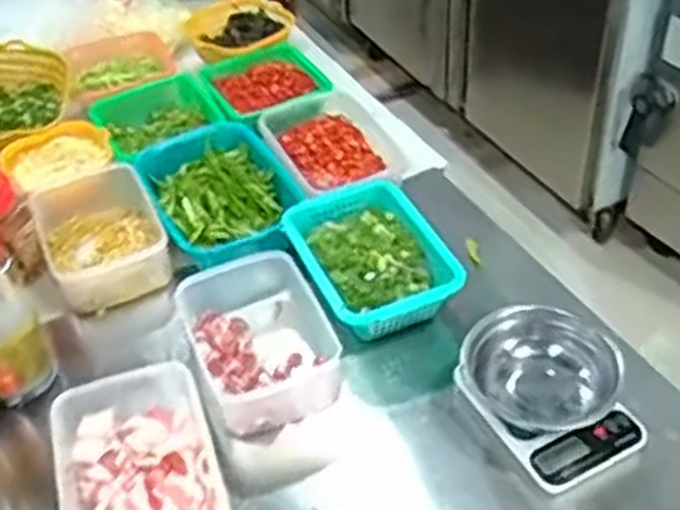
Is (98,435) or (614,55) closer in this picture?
(98,435)

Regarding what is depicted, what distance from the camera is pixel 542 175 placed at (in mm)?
2195

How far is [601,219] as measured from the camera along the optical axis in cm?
212.3

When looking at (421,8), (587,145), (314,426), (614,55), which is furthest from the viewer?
(421,8)

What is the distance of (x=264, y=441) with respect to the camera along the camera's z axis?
3.106 ft

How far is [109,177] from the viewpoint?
115.1cm

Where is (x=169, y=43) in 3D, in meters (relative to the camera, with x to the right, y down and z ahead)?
(-0.285, -0.353, 1.432)

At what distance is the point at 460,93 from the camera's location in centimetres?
236.2

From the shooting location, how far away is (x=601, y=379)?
863 millimetres

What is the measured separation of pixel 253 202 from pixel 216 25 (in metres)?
0.470

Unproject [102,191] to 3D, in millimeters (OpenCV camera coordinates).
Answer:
(-321, -86, 1159)

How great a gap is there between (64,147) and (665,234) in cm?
138.8

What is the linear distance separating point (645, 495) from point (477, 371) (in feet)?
0.679

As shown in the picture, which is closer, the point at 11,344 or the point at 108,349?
the point at 11,344

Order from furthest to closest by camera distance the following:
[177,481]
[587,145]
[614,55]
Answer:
[587,145], [614,55], [177,481]

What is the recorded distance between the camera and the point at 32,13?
152.7cm

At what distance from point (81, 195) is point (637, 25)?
3.871ft

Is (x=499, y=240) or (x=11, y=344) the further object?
(x=499, y=240)

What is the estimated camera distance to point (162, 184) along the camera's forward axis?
1181 millimetres

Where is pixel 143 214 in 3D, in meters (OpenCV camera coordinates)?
(-0.269, -0.056, 1.175)

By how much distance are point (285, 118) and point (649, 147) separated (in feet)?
3.201

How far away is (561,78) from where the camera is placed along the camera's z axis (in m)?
2.002

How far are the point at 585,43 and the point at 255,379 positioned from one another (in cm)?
125.6
